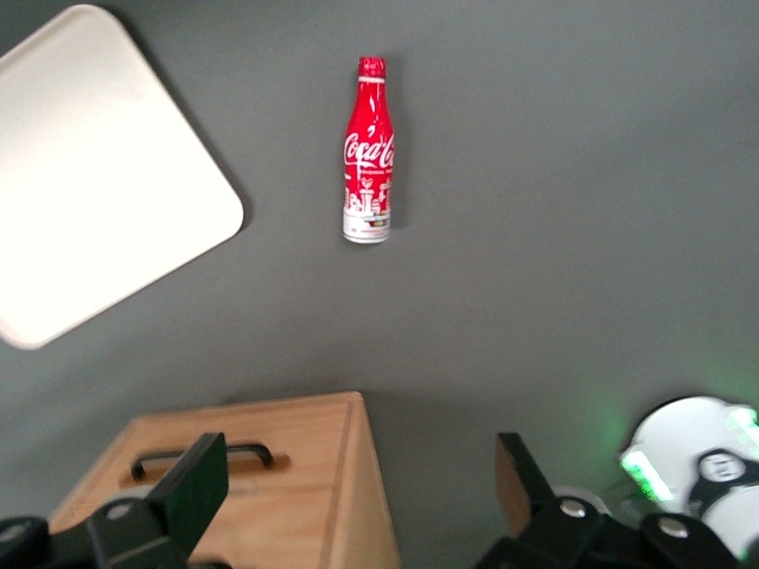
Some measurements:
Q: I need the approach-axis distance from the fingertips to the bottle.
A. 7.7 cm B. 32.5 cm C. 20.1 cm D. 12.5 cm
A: B
